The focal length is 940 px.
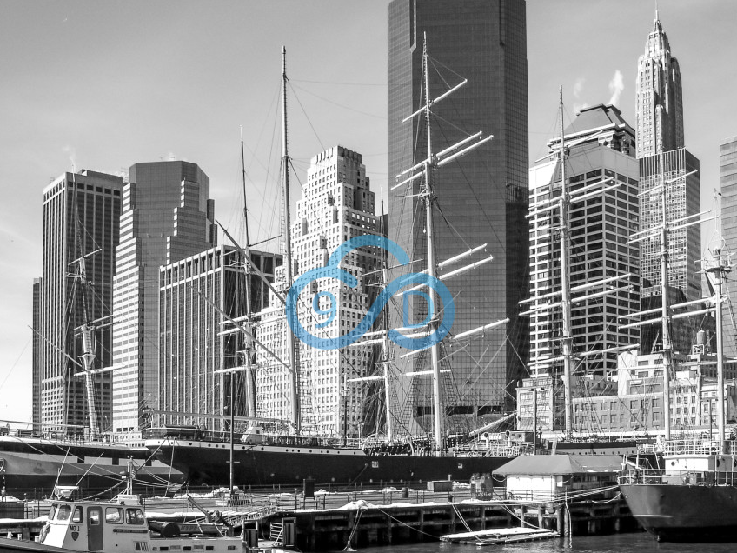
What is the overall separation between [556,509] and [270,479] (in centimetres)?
2731

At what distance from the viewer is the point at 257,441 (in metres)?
75.5

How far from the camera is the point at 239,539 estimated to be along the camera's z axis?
3524 cm

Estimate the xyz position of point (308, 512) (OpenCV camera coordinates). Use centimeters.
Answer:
(-288, 1127, 4447)

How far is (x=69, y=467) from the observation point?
257ft

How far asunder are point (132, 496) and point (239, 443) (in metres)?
37.7

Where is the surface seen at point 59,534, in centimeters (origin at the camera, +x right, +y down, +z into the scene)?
(-1075, 898, 3242)

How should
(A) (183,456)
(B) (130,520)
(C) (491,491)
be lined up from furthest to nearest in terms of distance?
(A) (183,456)
(C) (491,491)
(B) (130,520)

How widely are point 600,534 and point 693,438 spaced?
11873 millimetres

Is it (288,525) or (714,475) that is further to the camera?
(714,475)

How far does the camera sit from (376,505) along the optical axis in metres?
48.9

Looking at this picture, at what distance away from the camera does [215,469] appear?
71.8 meters

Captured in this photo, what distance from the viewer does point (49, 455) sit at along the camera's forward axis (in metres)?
79.0

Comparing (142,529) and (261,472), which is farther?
(261,472)

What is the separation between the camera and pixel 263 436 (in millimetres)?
76726

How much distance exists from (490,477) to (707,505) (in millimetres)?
13981

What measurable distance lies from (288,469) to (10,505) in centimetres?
3373

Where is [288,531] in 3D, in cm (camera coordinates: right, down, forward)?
(-364, 1157, 4221)

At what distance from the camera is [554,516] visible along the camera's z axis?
174 feet

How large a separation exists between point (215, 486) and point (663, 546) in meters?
35.6

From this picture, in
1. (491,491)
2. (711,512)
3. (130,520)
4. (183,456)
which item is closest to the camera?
(130,520)

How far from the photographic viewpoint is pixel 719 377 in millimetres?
66299

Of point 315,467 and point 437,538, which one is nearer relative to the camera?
point 437,538
